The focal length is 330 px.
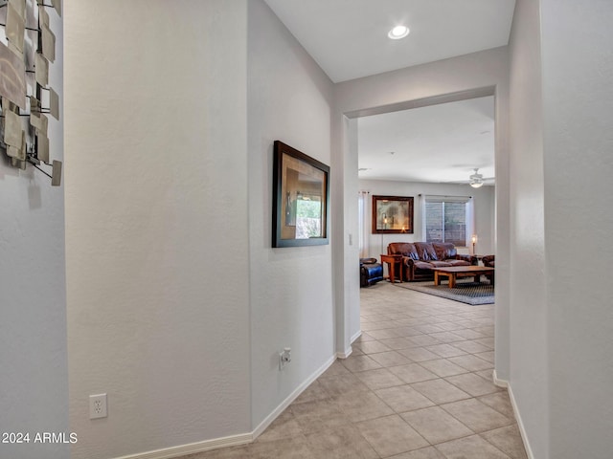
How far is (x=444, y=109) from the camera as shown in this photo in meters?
3.90

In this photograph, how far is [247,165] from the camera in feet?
6.22

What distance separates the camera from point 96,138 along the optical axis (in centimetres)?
164

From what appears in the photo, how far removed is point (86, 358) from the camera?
1.63 m

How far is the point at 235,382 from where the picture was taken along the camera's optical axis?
185 cm

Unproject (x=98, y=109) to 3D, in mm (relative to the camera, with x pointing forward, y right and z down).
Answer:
(1646, -1036, -598)

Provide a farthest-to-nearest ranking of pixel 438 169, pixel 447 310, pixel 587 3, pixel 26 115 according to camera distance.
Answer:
pixel 438 169, pixel 447 310, pixel 587 3, pixel 26 115

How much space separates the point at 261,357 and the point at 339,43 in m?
2.33

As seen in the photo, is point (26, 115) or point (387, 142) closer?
point (26, 115)

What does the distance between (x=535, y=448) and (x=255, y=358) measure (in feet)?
4.79

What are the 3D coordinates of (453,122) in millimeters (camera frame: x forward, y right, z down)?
(4359, 1938, -1407)

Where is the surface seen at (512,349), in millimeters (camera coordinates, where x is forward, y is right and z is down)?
(2275, 1420, 827)

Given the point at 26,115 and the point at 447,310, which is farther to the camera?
the point at 447,310

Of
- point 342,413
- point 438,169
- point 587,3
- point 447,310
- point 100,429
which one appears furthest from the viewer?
point 438,169

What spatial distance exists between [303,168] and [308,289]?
36.9 inches

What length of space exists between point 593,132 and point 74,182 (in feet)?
7.45

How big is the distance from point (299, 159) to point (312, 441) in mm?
1813

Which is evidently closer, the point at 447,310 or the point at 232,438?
the point at 232,438

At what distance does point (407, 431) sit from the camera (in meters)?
1.98

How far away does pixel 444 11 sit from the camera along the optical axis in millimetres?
2193

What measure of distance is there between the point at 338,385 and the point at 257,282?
123 cm

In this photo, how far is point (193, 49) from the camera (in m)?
1.81

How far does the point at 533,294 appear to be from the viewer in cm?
160
